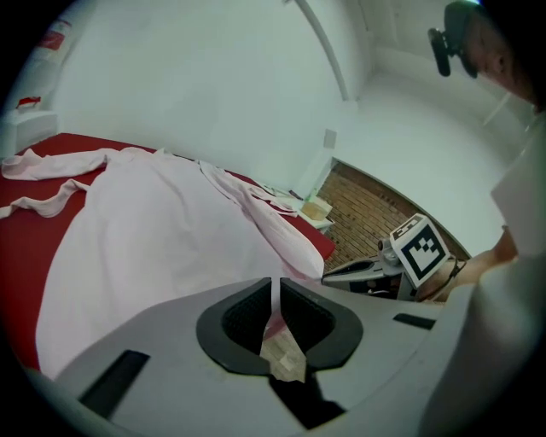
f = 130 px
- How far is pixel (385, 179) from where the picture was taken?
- ~109 cm
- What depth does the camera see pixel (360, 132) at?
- ~118 cm
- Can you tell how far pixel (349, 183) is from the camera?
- ~144 cm
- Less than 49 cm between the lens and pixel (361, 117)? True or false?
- false
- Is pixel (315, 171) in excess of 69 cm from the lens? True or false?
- true
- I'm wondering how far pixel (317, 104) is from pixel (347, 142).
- ~58 cm
